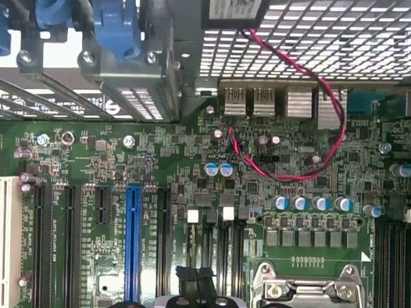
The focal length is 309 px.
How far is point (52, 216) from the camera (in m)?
0.208
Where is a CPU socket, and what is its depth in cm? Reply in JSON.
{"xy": [307, 291], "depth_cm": 19.7}
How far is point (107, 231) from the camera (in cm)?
20.7
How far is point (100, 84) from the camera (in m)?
0.107
